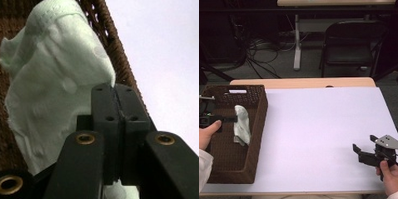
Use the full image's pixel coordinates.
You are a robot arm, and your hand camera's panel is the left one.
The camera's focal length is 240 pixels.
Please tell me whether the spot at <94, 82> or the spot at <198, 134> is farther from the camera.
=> The spot at <198, 134>
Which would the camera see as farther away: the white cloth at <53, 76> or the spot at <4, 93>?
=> The spot at <4, 93>
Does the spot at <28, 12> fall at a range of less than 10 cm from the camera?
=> No
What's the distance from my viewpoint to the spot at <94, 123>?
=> 8.5 cm
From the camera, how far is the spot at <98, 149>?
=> 7.0 cm
